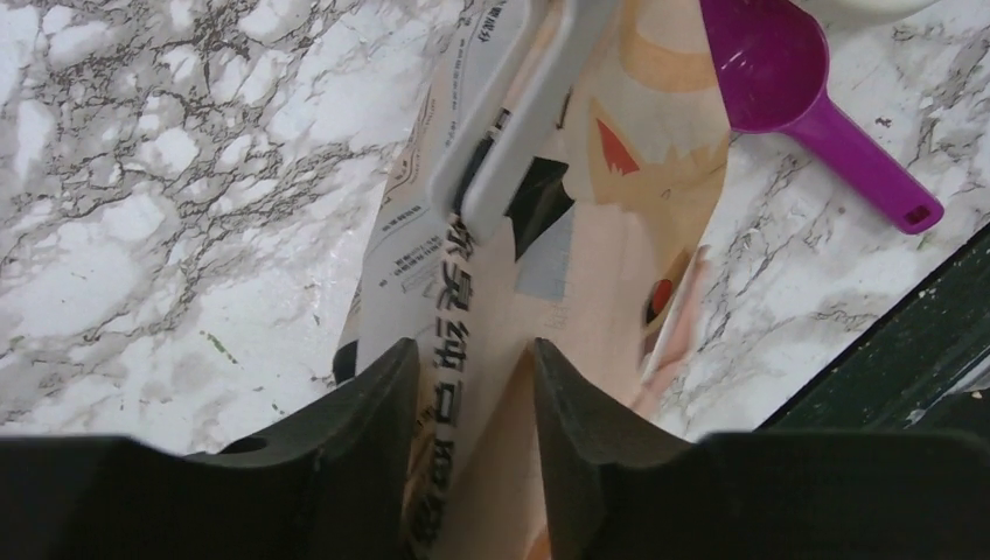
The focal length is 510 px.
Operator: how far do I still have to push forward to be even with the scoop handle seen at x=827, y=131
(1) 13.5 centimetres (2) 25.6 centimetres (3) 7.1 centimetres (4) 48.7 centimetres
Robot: 1
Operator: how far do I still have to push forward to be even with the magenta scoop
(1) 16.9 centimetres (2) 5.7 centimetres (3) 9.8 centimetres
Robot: 1
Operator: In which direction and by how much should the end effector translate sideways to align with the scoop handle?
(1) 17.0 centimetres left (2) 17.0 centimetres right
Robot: 2
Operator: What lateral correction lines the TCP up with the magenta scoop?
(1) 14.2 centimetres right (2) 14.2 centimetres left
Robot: 1
